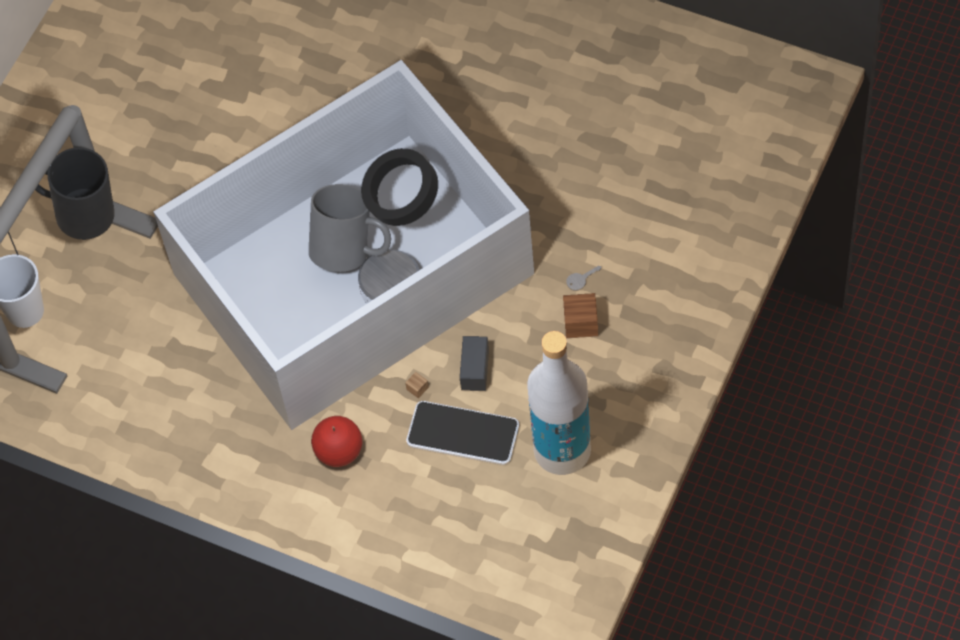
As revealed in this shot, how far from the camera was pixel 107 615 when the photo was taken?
3.491 m

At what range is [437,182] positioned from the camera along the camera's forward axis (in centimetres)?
360.7

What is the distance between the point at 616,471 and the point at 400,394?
0.312 m

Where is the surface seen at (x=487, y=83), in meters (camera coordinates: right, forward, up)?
(0.011, 3.854, 0.338)

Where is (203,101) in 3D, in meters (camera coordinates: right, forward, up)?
(-0.397, 3.868, 0.314)

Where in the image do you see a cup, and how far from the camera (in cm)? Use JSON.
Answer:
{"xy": [20, 291], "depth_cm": 363.1}

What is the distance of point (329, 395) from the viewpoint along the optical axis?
359.8 cm

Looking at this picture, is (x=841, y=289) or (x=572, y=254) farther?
(x=841, y=289)

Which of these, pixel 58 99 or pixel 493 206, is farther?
pixel 58 99

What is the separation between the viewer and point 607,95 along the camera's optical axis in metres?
3.832

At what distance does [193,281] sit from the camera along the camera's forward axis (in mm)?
3620

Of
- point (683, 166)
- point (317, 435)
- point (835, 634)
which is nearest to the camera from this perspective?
point (317, 435)

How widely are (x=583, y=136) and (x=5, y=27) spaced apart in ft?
2.762

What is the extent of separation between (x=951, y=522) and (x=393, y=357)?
1090 millimetres

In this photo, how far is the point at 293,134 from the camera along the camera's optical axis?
11.907ft

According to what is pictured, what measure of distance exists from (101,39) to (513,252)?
0.748 metres

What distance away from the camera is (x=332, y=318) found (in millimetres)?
3681

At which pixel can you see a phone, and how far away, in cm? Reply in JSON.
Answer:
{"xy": [463, 432], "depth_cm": 358.0}

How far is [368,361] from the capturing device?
11.788ft
